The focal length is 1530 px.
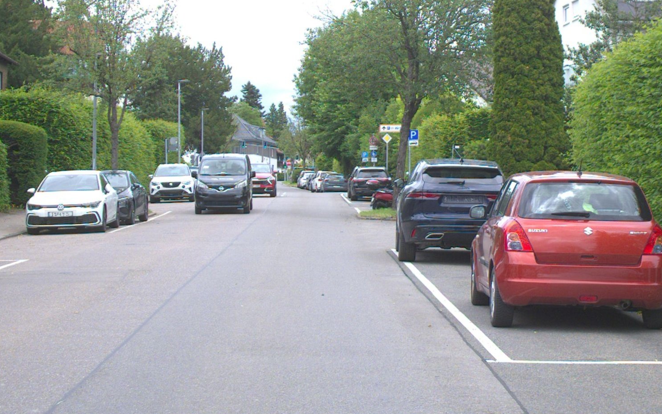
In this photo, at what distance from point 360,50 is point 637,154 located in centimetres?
2453

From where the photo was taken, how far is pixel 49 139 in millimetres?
48665

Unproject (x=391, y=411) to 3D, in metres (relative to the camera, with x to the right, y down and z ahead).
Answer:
(0.38, 1.28, 9.71)

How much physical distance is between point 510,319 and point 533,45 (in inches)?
1131

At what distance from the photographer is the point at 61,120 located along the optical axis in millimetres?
57627

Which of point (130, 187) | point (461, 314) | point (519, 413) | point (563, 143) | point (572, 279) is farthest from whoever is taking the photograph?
point (563, 143)

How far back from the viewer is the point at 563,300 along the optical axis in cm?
1398

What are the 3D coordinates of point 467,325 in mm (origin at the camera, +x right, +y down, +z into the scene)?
(1323, 1140, 14805)

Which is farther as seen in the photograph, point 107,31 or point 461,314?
point 107,31

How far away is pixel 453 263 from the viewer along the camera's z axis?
23969 millimetres

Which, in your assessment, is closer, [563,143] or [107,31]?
[563,143]

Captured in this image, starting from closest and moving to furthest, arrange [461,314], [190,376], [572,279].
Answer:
[190,376], [572,279], [461,314]

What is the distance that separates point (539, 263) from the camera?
46.1 feet

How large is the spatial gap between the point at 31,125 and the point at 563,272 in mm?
36647

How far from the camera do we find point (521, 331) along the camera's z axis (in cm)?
1441

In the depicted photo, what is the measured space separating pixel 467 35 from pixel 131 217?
1213cm

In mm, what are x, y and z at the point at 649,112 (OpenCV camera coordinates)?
(4476, -1316, 21403)

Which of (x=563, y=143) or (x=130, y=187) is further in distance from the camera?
(x=563, y=143)

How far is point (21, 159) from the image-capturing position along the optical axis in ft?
153

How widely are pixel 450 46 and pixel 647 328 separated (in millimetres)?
33627

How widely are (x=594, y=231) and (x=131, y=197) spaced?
26378 millimetres

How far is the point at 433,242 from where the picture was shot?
24.2 metres

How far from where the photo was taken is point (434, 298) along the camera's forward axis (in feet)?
58.3
